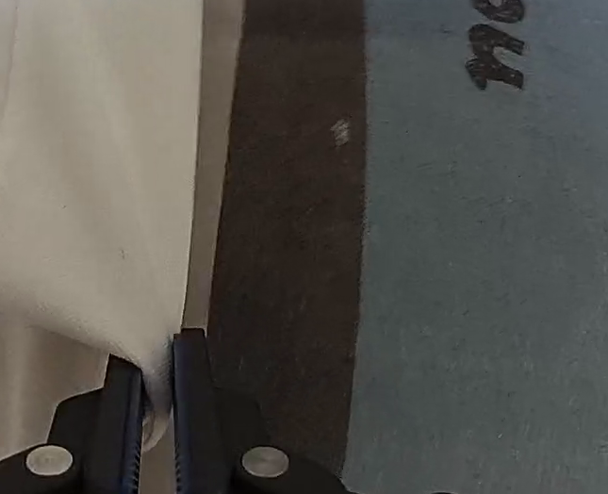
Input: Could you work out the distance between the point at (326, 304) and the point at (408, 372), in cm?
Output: 3.2 centimeters
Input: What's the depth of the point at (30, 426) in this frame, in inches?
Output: 5.8 inches
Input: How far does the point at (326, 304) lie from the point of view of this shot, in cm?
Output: 17.1 centimeters
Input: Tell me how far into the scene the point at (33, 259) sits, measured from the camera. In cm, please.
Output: 13.6 centimeters
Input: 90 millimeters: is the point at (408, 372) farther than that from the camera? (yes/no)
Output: yes
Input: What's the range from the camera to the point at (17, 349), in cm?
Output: 15.5 centimeters
